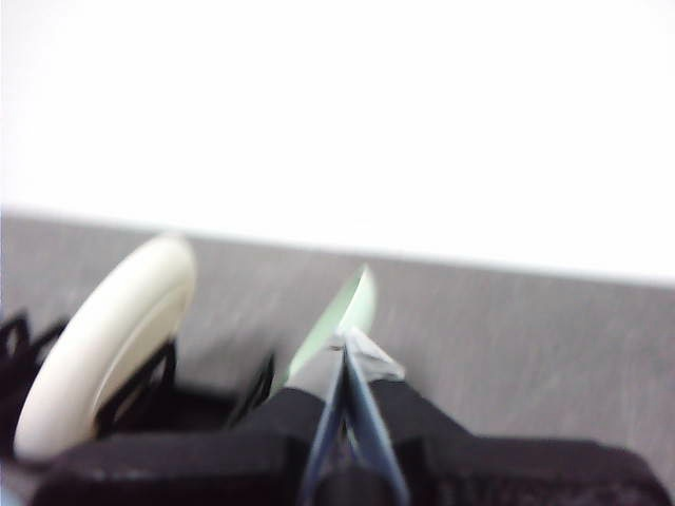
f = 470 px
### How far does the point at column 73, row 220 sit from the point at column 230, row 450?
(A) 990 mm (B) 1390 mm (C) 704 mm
(A)

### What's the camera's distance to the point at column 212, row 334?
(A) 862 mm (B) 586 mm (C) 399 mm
(B)

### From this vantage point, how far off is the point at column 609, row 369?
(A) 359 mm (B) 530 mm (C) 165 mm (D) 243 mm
(B)

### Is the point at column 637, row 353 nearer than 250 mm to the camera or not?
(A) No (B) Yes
(A)

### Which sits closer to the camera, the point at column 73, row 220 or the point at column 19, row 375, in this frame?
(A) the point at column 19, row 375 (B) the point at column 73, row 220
(A)

